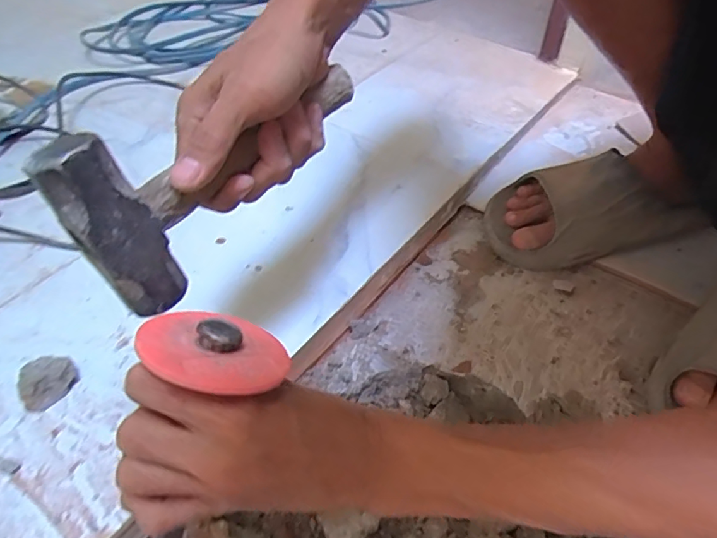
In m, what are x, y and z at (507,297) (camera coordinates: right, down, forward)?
(0.158, 0.031, 0.521)

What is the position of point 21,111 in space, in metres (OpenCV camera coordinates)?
(-0.427, -0.199, 0.663)

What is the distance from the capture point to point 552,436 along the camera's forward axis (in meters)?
0.253

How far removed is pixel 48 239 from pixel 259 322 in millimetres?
251

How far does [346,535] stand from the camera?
0.355 meters

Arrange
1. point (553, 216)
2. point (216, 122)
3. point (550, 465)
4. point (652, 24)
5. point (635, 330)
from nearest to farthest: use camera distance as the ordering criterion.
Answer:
point (550, 465), point (216, 122), point (652, 24), point (635, 330), point (553, 216)

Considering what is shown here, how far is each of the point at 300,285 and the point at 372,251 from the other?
84 millimetres

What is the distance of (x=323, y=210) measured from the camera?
1.860 ft

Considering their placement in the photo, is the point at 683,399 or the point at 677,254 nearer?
the point at 683,399

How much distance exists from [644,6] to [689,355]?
28.6 centimetres

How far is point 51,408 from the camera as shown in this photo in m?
0.397

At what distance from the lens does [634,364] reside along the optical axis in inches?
18.18

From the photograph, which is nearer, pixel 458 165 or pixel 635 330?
pixel 635 330

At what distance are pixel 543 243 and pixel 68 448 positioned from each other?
473mm

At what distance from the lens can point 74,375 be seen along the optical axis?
410 millimetres

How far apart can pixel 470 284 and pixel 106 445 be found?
0.366m

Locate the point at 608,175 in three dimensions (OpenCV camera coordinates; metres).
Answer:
(0.264, -0.098, 0.522)

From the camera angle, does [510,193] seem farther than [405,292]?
Yes

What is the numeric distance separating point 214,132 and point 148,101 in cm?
52.5

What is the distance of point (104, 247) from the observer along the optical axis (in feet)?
0.870

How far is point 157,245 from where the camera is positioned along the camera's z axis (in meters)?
0.286

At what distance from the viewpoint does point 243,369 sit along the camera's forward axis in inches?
9.97

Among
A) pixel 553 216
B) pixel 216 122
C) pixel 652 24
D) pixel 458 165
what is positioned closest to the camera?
pixel 216 122
